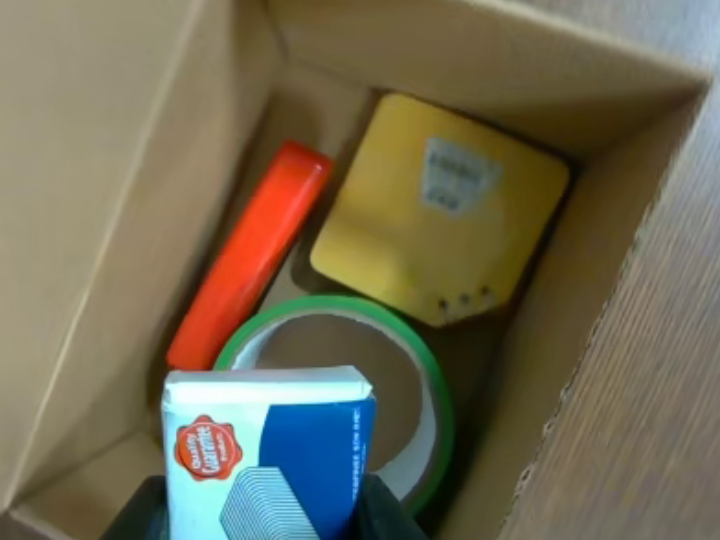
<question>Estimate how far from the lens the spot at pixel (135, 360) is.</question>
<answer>About 22.5 centimeters.</answer>
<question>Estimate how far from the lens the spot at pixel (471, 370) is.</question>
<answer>About 25.7 centimeters.</answer>
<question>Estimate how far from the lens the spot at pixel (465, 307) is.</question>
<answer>About 24.4 centimeters.</answer>
